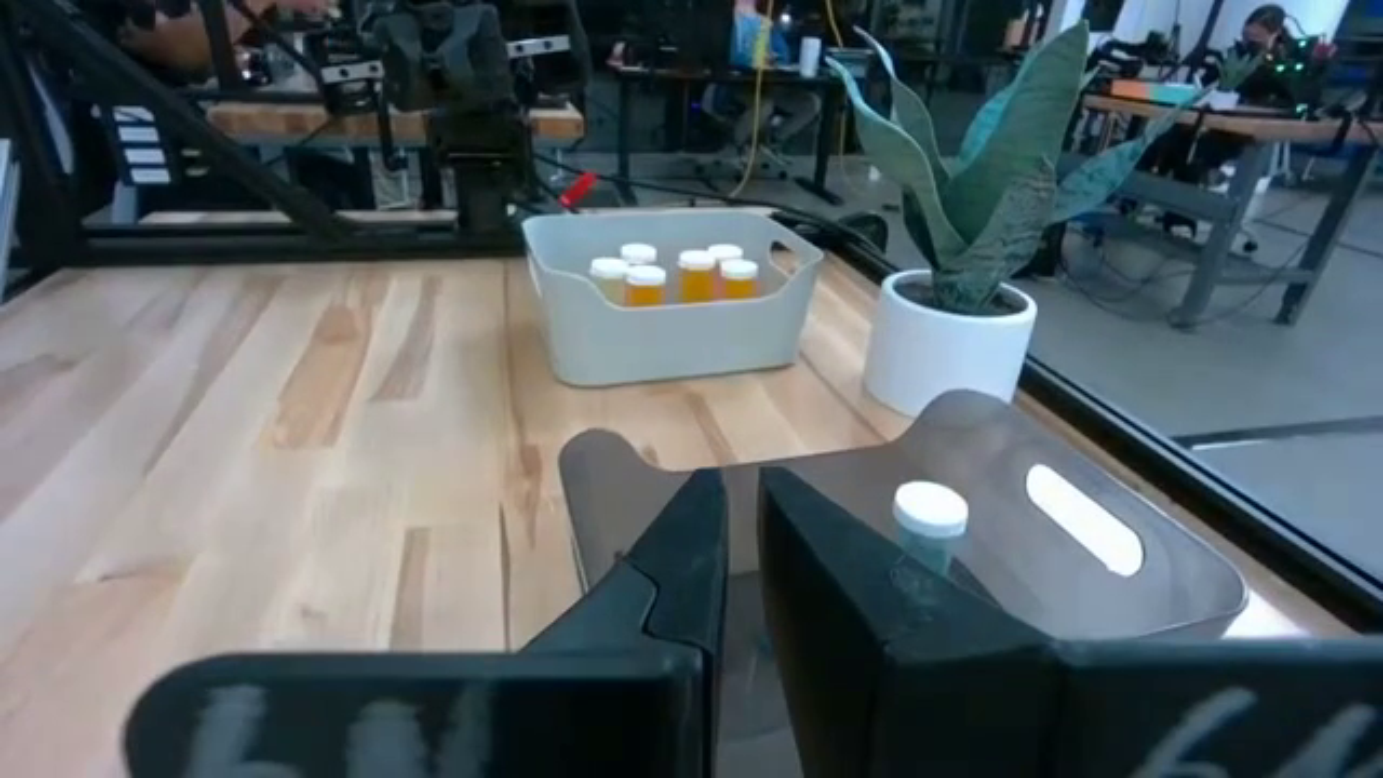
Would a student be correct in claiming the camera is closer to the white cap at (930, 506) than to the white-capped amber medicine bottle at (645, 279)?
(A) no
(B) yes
B
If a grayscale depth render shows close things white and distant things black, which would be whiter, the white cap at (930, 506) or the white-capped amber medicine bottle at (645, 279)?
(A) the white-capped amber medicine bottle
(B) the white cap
B
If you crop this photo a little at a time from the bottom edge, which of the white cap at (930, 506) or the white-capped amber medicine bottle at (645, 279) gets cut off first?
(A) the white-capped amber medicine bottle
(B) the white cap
B
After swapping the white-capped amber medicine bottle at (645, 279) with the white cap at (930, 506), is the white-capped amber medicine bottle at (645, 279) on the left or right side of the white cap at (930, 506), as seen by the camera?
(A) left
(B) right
B
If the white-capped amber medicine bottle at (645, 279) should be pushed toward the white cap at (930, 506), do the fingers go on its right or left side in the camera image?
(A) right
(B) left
B
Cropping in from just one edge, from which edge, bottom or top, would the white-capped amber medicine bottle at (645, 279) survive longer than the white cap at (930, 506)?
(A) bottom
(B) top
A
